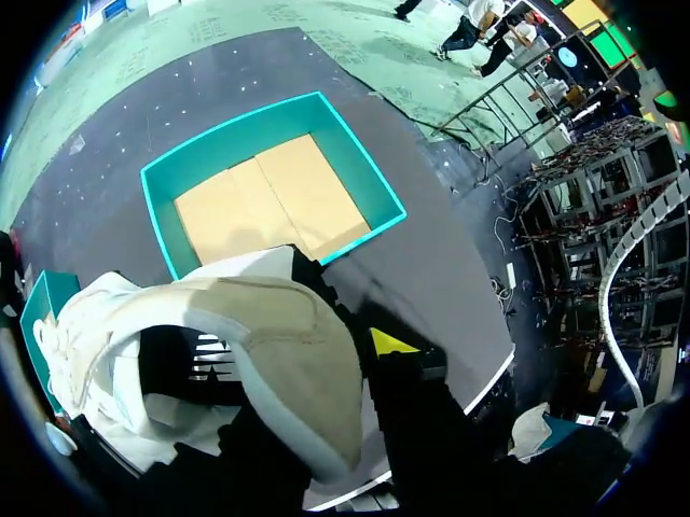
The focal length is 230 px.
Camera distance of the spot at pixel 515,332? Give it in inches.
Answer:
It's about 64.3 in away.
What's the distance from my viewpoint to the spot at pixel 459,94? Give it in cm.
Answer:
Depth: 202.4 cm.
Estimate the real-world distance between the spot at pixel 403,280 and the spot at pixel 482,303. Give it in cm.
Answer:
Looks like 28.8 cm.
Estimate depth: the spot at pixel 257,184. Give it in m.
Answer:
The depth is 0.441 m.
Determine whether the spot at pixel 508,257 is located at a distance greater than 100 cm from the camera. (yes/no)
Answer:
yes
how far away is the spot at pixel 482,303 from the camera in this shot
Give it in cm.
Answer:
Looks like 57.4 cm.
